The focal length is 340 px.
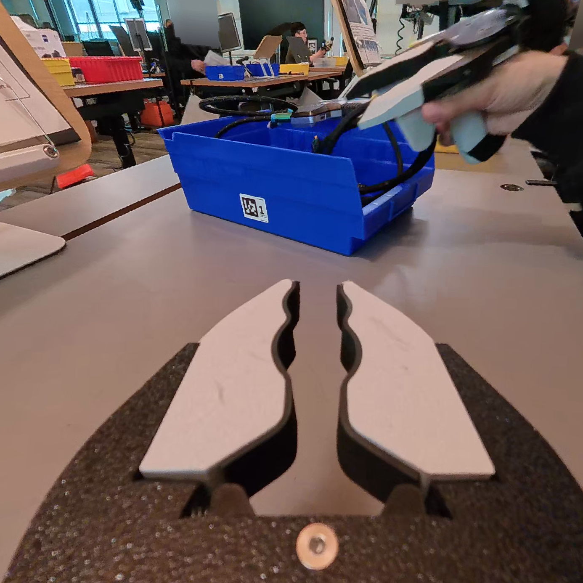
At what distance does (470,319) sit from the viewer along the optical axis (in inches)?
10.68

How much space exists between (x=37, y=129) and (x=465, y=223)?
48.1 cm

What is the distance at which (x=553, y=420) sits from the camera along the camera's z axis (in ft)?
0.613

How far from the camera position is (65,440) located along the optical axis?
0.205 m

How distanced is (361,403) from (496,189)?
58.4 centimetres

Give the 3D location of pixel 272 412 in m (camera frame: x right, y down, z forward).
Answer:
(-0.004, 0.026, 0.073)

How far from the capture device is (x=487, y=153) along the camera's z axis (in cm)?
32.8

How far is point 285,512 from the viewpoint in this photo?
0.160 m

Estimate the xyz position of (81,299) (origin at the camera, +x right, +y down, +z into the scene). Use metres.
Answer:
(-0.191, 0.009, 0.332)

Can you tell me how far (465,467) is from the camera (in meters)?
0.059

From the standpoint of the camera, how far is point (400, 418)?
6.9 centimetres

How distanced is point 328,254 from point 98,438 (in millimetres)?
328

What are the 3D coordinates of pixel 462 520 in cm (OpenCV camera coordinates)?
(2.8, 3.8, 5.1)

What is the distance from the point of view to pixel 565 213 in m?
0.440

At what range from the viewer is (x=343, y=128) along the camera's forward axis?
32.8 cm

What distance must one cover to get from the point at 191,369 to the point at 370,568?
0.059 m

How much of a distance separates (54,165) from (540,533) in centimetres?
45.1

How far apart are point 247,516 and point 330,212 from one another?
321 millimetres
